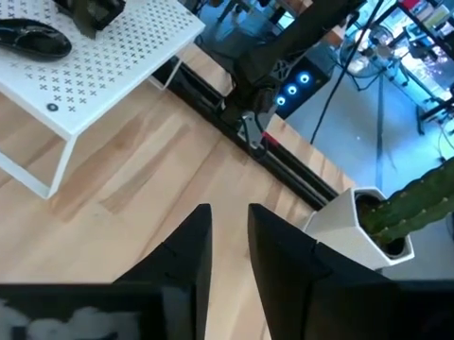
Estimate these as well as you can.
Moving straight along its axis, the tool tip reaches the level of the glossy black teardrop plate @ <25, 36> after 20.5cm.
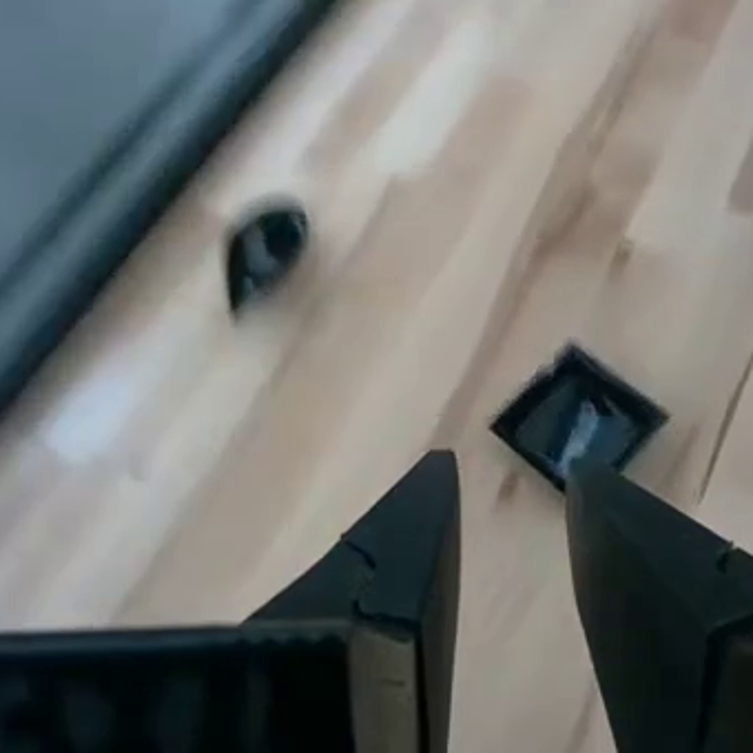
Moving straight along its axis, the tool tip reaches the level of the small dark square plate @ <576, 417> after 22.4cm.
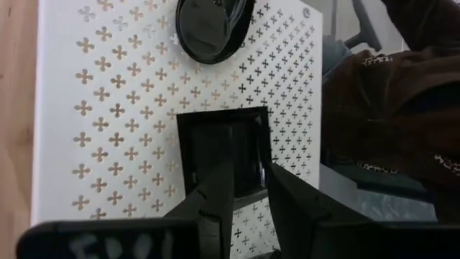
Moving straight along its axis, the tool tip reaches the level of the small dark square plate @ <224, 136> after 4.8cm.
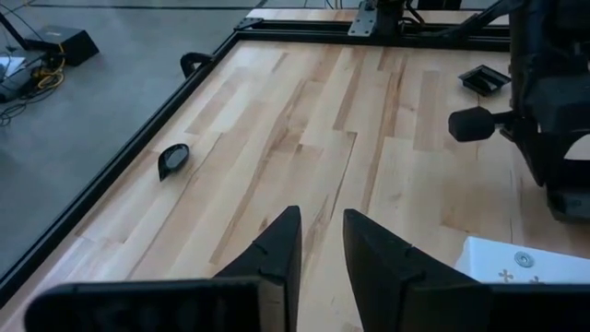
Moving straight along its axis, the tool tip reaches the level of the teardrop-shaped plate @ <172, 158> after 36.8cm.
